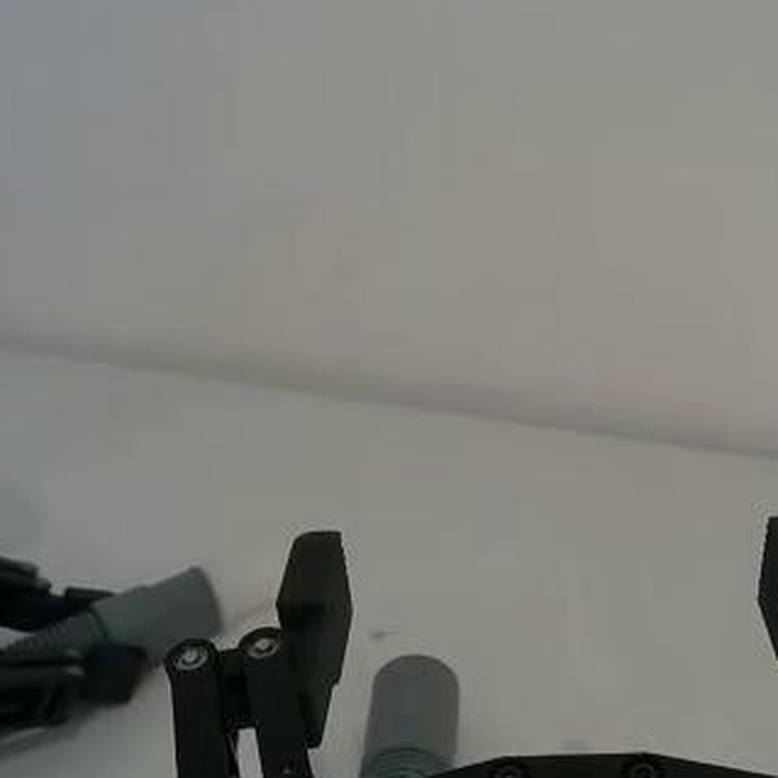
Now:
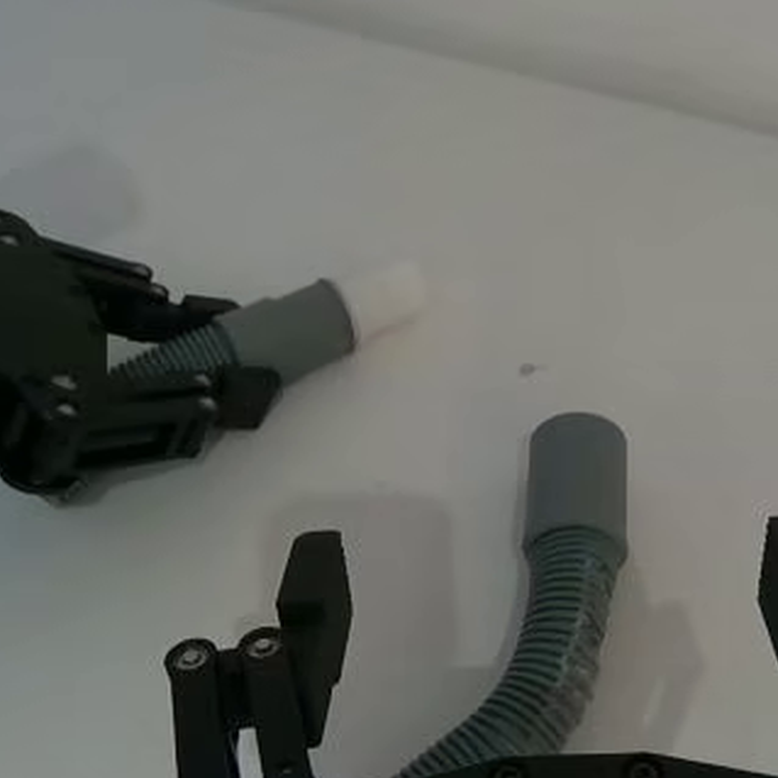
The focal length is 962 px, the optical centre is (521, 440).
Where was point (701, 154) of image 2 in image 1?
[534, 453]
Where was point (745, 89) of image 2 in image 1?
[567, 400]
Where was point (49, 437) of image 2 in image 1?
out of view
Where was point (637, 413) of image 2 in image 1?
[477, 662]
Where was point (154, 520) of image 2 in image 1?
out of view
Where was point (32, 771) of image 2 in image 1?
out of view
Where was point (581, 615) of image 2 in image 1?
out of view
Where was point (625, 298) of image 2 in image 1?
[467, 570]
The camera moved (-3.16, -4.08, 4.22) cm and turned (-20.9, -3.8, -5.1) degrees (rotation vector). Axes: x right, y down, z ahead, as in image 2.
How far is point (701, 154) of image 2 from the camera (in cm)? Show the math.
Same point in image 1: (534, 453)
Lens distortion: small
Corrected for the turn = (534, 453) rotated by (20.9, 3.8, 5.1) degrees = (617, 92)
Disparity in x = 617 - 701 = -84 px
Pixels from centre = 617 - 521 = 96 px
Depth = (focal length × move right - pixels from centre × move ahead) / disparity = (962 × (-3.16) - 96 × 4.22) / (-84) = (-3039.92 - 405.12) / (-84) = -3445.04 / (-84) = 41.0 cm
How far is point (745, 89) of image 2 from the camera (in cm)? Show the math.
Same point in image 1: (567, 400)
Lens distortion: small
Corrected for the turn = (567, 400) rotated by (20.9, 3.8, 5.1) degrees = (659, 33)
Disparity in x = 659 - 745 = -86 px
Pixels from centre = 659 - 521 = 138 px
Depth = (focal length × move right - pixels from centre × move ahead) / disparity = (962 × (-3.16) - 138 × 4.22) / (-86) = (-3039.92 - 582.36) / (-86) = -3622.28 / (-86) = 42.1 cm
